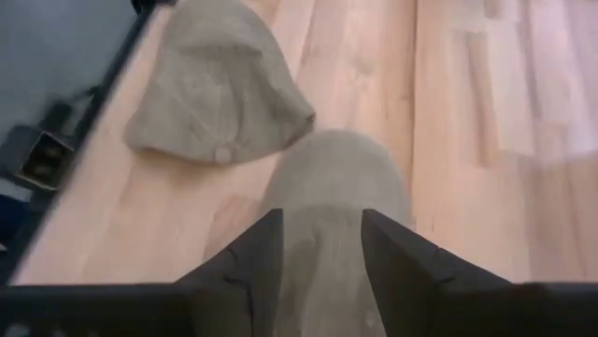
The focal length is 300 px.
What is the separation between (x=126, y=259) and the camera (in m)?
0.268

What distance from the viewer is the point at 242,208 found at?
29.2 centimetres

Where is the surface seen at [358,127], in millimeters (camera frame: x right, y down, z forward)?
(67, -47, 334)

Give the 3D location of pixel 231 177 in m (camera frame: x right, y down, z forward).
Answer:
(-0.066, 0.007, 0.304)

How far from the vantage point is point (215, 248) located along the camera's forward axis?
27.6 cm

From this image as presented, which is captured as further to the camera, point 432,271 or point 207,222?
point 207,222

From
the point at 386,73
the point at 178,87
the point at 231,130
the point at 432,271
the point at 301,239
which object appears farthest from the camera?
the point at 386,73

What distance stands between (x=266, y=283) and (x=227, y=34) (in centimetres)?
29.0

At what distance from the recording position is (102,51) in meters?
0.365

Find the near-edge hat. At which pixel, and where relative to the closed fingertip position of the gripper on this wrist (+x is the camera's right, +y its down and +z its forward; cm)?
(220, 84), offset (-8.7, -10.3, 19.2)

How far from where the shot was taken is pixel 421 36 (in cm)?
39.5

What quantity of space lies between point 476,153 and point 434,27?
0.615ft

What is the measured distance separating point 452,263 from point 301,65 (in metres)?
0.335

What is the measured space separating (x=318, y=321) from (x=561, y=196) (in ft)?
0.948

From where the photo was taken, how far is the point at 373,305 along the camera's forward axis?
0.688 feet

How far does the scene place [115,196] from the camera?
11.46 inches

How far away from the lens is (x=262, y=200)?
29.5cm

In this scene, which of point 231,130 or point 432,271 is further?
point 231,130
